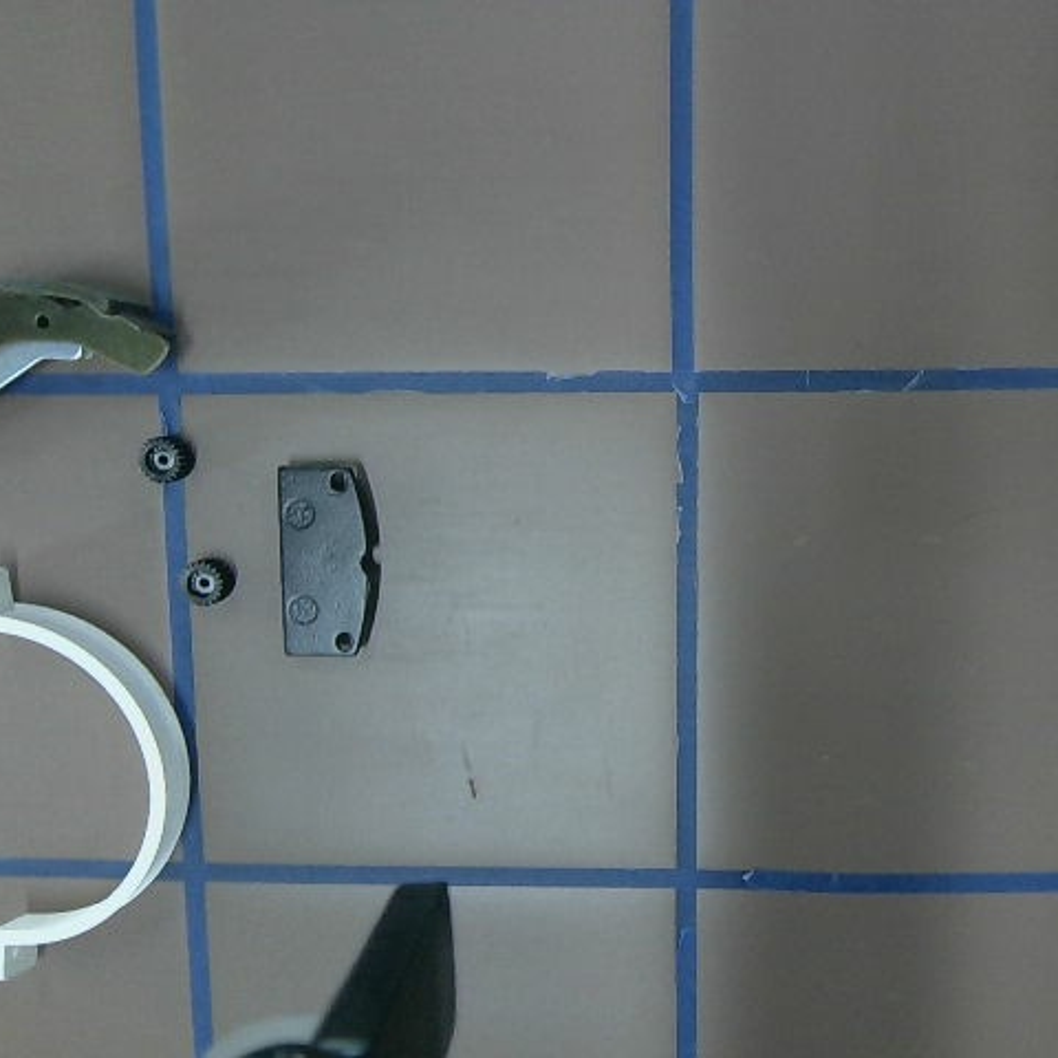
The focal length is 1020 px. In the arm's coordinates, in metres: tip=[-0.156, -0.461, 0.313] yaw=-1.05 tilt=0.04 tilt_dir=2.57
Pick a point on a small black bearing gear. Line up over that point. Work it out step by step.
Small black bearing gear: pixel (168, 457)
Going straight down, the gripper lands at: (729, 570)
Offset right in the picture ≈ -0.256 m
Offset up in the picture ≈ 0.055 m
Picture right, in the arm's axes = (cos(yaw), sin(yaw)) = (cos(-1.05), sin(-1.05)) = (0.498, -0.867)
Picture up, in the arm's axes = (-sin(yaw), cos(yaw)) = (0.867, 0.498)
Move = offset right × picture right + offset up × picture up = -0.256 × (0.498, -0.867) + 0.055 × (0.867, 0.498) = (-0.080, 0.249) m
Target = tip + move = (-0.156, -0.461) + (-0.080, 0.249) = (-0.236, -0.212) m
Length of the move = √((-0.080)² + 0.249²) = 0.262 m
Lined up to begin with (within 0.02 m)? 0.262 ≥ 0.02, so no
